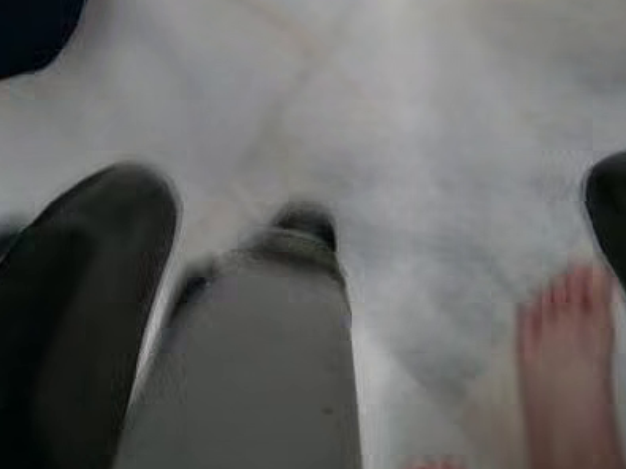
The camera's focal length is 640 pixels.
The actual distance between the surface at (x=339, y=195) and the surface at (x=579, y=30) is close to 11.0 inches.
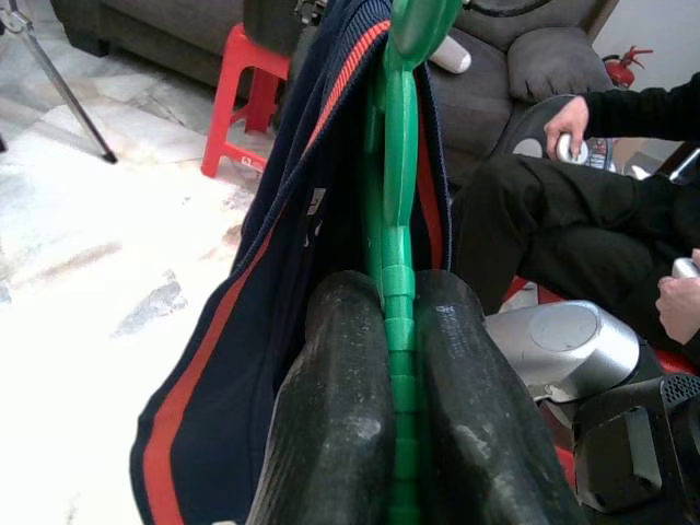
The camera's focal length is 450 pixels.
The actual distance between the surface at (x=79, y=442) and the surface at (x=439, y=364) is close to 36.3 inches.
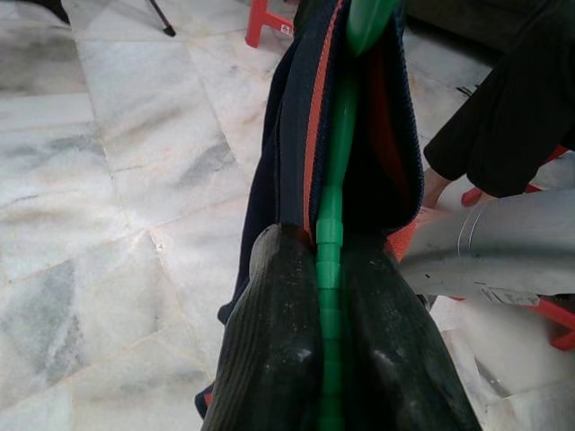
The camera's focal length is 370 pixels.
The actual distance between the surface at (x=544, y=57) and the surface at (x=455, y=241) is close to 16.3 inches.
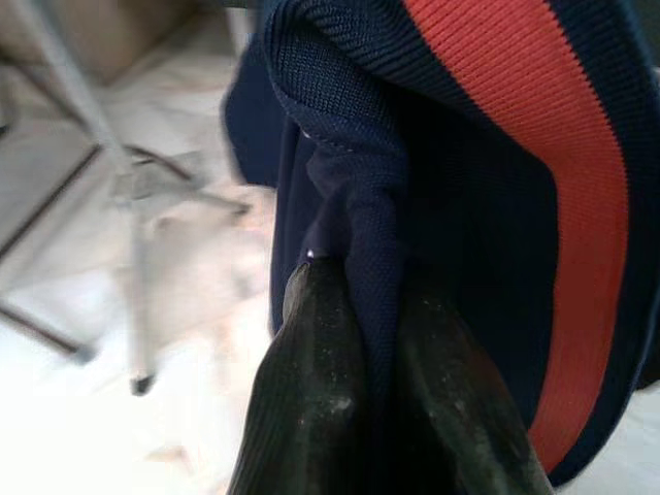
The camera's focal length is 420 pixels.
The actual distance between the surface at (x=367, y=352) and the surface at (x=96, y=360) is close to 33.2 inches.
